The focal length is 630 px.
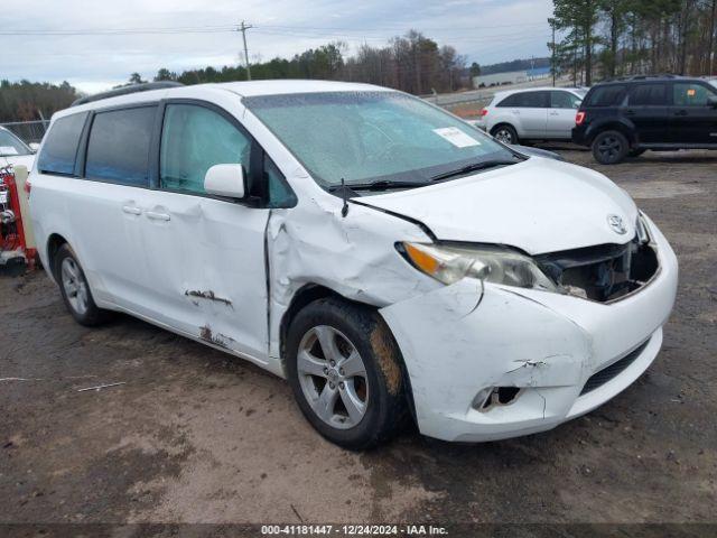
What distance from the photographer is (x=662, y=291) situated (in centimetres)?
298

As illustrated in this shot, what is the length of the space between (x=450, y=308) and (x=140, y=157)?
101 inches

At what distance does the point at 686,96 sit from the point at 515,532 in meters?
11.6

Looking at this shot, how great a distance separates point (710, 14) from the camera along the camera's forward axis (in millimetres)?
35000

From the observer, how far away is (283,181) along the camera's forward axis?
3.10 m

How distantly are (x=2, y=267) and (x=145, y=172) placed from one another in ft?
14.7

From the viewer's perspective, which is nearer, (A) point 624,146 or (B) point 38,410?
(B) point 38,410

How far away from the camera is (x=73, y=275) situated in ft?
16.7

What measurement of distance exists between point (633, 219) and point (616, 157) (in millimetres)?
10304

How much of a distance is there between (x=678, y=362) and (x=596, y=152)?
10.1 metres

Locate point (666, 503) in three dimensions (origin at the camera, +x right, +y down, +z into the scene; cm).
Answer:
(123, 94, 253)

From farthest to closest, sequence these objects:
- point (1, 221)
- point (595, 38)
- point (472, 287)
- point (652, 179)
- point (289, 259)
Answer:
point (595, 38) > point (652, 179) > point (1, 221) > point (289, 259) > point (472, 287)

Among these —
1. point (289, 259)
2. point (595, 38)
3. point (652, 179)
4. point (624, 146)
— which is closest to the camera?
point (289, 259)

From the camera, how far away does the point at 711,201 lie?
27.1 ft

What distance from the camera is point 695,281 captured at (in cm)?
505

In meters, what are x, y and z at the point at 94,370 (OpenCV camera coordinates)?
(-1.83, 0.70, 4.38)

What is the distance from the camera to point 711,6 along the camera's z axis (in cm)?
3462

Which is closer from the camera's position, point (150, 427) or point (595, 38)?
point (150, 427)

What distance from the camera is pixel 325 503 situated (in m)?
2.70

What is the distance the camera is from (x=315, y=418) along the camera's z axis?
316 centimetres

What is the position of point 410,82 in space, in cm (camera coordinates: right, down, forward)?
(540, -1932, 6531)

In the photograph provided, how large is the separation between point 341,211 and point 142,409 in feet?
6.08

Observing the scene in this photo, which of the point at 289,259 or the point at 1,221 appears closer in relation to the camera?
the point at 289,259
